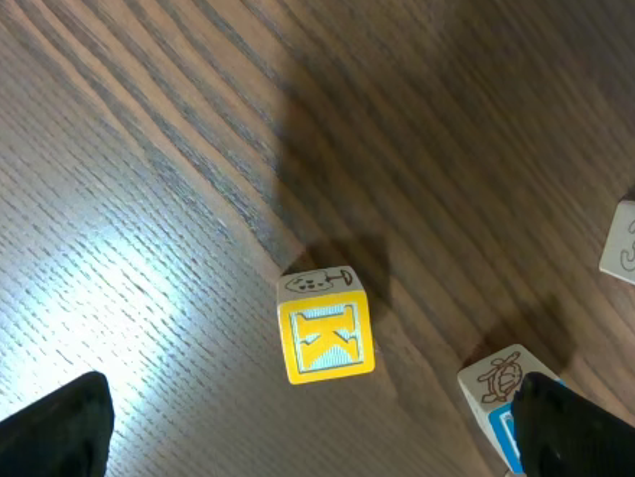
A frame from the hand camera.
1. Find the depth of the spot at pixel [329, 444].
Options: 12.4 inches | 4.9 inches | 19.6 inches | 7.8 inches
7.8 inches
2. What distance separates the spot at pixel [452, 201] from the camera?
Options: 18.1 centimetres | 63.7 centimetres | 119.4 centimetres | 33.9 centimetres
18.1 centimetres
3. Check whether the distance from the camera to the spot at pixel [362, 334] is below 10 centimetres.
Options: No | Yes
No
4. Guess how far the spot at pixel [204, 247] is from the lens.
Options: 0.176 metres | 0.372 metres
0.176 metres
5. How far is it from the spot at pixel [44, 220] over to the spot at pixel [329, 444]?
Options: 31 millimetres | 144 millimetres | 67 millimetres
144 millimetres
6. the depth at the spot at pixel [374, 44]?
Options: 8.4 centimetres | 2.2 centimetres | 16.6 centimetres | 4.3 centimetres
16.6 centimetres
